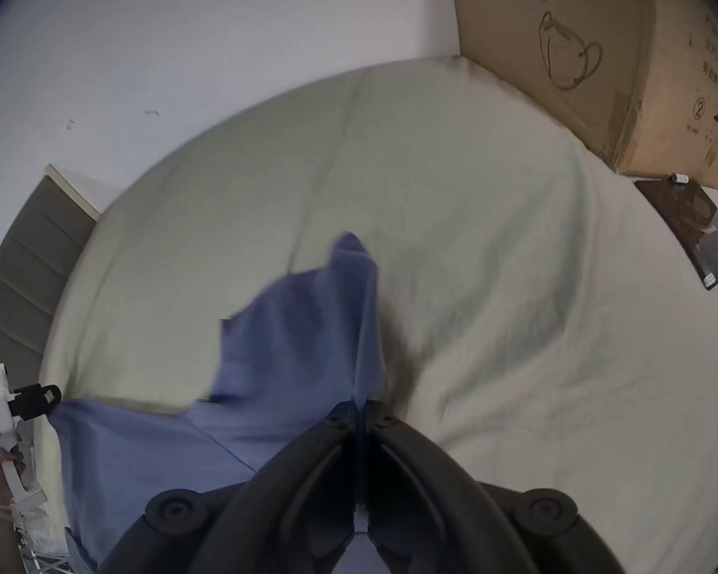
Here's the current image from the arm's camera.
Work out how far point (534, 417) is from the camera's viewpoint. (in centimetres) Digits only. 12.5
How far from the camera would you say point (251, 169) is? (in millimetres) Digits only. 353
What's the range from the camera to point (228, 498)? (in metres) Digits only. 0.044
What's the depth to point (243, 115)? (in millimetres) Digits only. 557
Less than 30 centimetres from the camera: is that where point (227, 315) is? yes
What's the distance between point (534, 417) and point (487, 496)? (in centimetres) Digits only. 11.6
